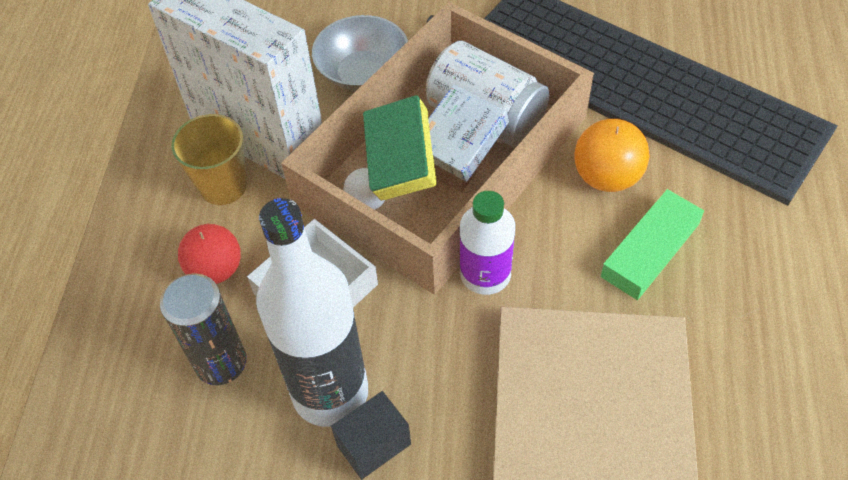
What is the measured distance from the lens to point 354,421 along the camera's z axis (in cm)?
83.4

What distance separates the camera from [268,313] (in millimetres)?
730

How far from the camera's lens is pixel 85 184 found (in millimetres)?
2020

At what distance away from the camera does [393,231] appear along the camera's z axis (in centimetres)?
91.7

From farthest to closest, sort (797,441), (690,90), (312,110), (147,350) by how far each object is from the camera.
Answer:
(690,90) → (312,110) → (147,350) → (797,441)

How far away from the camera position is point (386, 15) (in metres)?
1.196

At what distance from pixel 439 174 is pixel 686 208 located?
0.886ft

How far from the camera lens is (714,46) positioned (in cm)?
114.6

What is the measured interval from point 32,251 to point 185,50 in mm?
1141

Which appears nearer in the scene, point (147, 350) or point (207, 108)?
point (147, 350)

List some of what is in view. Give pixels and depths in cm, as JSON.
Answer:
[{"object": "jar", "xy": [490, 87], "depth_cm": 101.0}, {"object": "can", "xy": [203, 328], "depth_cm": 81.5}]

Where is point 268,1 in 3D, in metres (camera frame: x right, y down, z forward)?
(-0.206, -0.316, 1.218)

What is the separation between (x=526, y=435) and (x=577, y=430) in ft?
0.156

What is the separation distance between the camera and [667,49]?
1.126 meters

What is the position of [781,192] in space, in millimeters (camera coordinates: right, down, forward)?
(390, -52, 1003)

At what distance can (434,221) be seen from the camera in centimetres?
101.0

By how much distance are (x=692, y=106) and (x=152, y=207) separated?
63.2cm

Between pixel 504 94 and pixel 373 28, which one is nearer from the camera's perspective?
pixel 504 94
